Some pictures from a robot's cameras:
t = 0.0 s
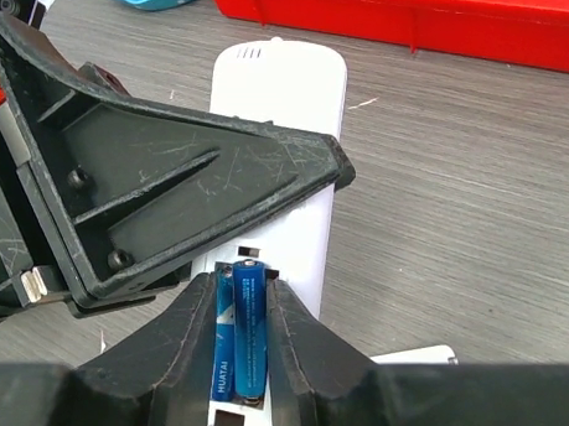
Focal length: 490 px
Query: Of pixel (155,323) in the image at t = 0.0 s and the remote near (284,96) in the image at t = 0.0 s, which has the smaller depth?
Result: pixel (155,323) in the image at t = 0.0 s
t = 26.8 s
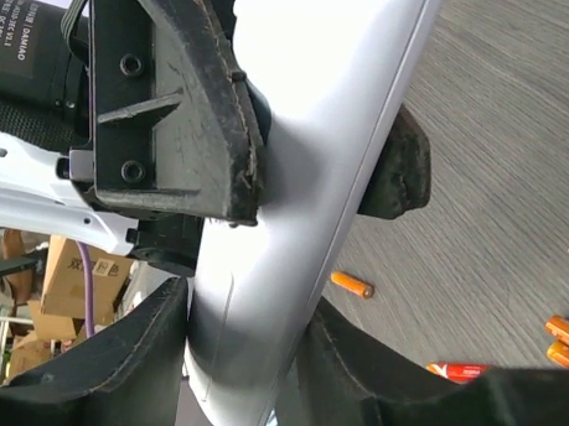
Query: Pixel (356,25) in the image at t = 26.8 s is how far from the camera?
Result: about 6.9 cm
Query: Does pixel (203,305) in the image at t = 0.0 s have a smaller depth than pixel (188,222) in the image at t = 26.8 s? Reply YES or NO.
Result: YES
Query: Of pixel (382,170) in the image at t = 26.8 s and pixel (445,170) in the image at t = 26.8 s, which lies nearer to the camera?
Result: pixel (382,170) in the image at t = 26.8 s
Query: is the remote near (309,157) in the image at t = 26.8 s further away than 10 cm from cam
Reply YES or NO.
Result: NO
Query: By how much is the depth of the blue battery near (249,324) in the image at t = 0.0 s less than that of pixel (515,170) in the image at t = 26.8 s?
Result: 14.9 cm
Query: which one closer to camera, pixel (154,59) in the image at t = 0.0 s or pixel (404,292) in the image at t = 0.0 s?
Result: pixel (404,292) in the image at t = 0.0 s
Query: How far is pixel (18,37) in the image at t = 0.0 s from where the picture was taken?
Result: about 14.8 cm
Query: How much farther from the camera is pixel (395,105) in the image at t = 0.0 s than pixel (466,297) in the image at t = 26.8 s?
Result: 10.1 cm
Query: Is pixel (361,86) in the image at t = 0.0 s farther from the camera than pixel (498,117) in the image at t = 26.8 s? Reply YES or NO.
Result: YES
